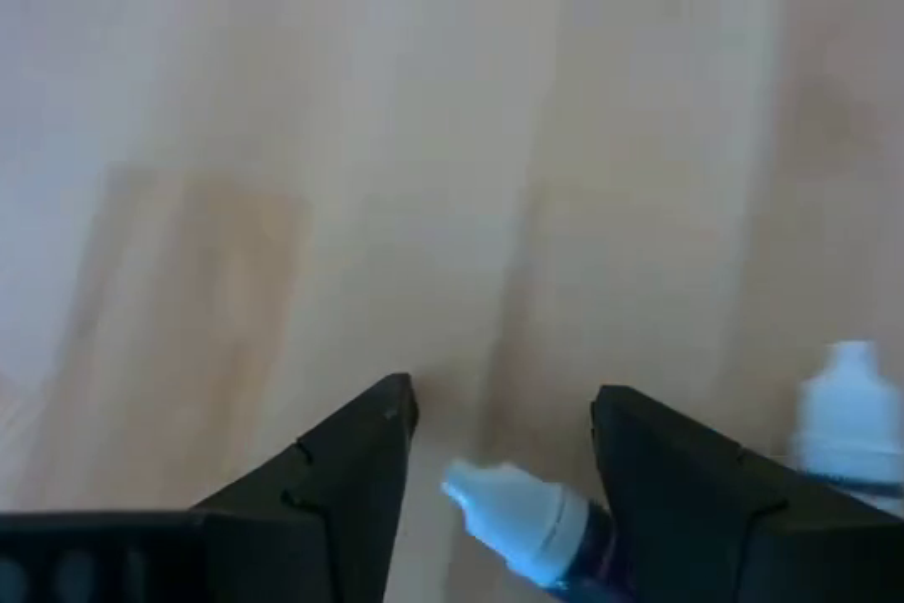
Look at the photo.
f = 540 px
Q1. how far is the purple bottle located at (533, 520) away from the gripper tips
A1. approx 0.023 m

